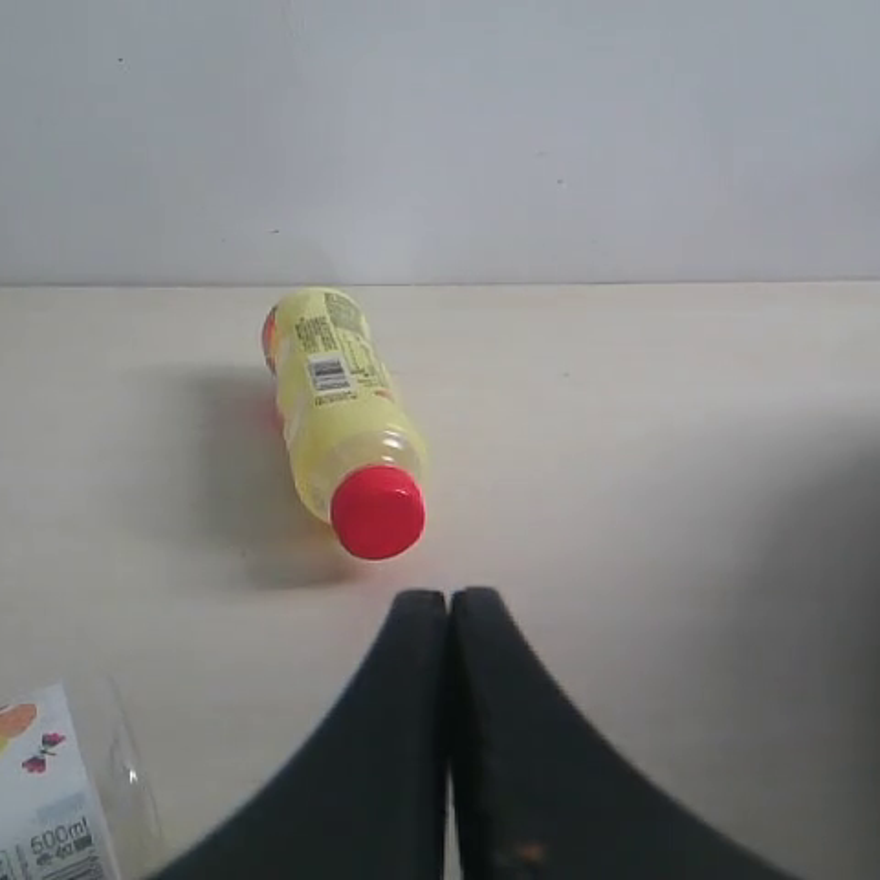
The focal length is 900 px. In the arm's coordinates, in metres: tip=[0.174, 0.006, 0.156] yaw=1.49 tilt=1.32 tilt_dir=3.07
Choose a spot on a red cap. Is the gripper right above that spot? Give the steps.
Red cap: at (380, 512)
Where the gripper would land: below the image
Gap right in the image ~ -0.022 m
Gap up in the image ~ 0.202 m
Image right, in the arm's axes = (cos(yaw), sin(yaw)) = (cos(1.49), sin(1.49)) = (0.081, 0.997)
Image up, in the arm's axes = (-sin(yaw), cos(yaw)) = (-0.997, 0.081)
Move = gap right * image right + gap up * image up = -0.022 * (0.081, 0.997) + 0.202 * (-0.997, 0.081) = (-0.203, -0.006) m
New position = tip + move = (0.174, 0.006) + (-0.203, -0.006) = (-0.029, 0.000) m
Length of the move = sqrt((-0.203)**2 + (-0.006)**2) = 0.203 m
Lined up (within 0.02 m)? 0.203 >= 0.02, so no
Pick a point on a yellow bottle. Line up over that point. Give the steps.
Yellow bottle: at (330, 395)
Where the gripper would land: below the image
Gap right in the image ~ -0.049 m
Gap up in the image ~ 0.269 m
Image right, in the arm's axes = (cos(yaw), sin(yaw)) = (cos(1.49), sin(1.49)) = (0.081, 0.997)
Image up, in the arm's axes = (-sin(yaw), cos(yaw)) = (-0.997, 0.081)
Move = gap right * image right + gap up * image up = -0.049 * (0.081, 0.997) + 0.269 * (-0.997, 0.081) = (-0.272, -0.027) m
New position = tip + move = (0.174, 0.006) + (-0.272, -0.027) = (-0.098, -0.021) m
Length of the move = sqrt((-0.272)**2 + (-0.027)**2) = 0.273 m
Lined up to begin with (within 0.02 m)? 0.273 >= 0.02, so no
